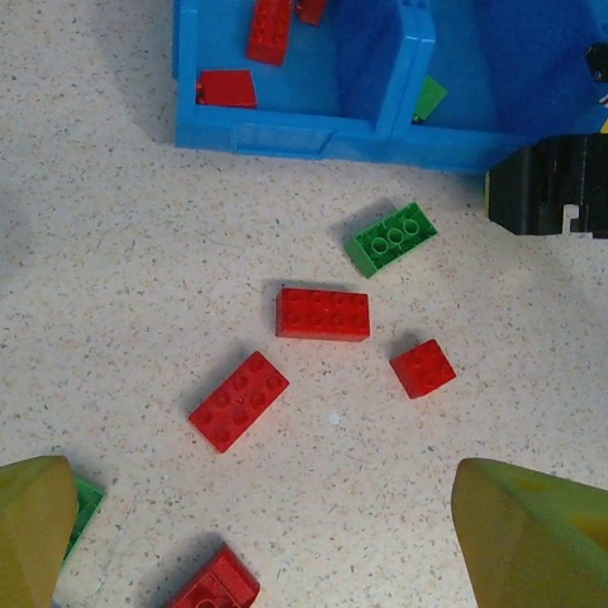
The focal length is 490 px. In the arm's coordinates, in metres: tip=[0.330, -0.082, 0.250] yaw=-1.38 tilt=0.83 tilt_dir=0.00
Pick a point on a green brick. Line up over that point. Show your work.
Green brick: pixel (399, 233)
Spot straight below the gripper: (186, 479)
Error right in the picture ≈ 0.148 m
Error up in the picture ≈ 0.177 m
Picture right, in the arm's axes = (cos(yaw), sin(yaw)) = (cos(-1.38), sin(-1.38)) = (0.190, -0.982)
Picture up, in the arm's axes = (-sin(yaw), cos(yaw)) = (0.982, 0.190)
Move = error right * picture right + error up * picture up = 0.148 * (0.190, -0.982) + 0.177 * (0.982, 0.190) = (0.202, -0.112) m
Goal = tip + move = (0.330, -0.082) + (0.202, -0.112) = (0.532, -0.194) m
Distance to move = sqrt(0.202^2 + (-0.112)^2) = 0.231 m
Already lined up (within 0.02 m)? 0.231 >= 0.02, so no
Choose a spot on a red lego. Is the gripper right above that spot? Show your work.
Red lego: pixel (309, 313)
Spot straight below the gripper: (186, 479)
Error right in the picture ≈ 0.077 m
Error up in the picture ≈ 0.109 m
Picture right, in the arm's axes = (cos(yaw), sin(yaw)) = (cos(-1.38), sin(-1.38)) = (0.190, -0.982)
Picture up, in the arm's axes = (-sin(yaw), cos(yaw)) = (0.982, 0.190)
Move = error right * picture right + error up * picture up = 0.077 * (0.190, -0.982) + 0.109 * (0.982, 0.190) = (0.122, -0.055) m
Goal = tip + move = (0.330, -0.082) + (0.122, -0.055) = (0.452, -0.137) m
Distance to move = sqrt(0.122^2 + (-0.055)^2) = 0.134 m
Lined up (within 0.02 m)? 0.134 >= 0.02, so no
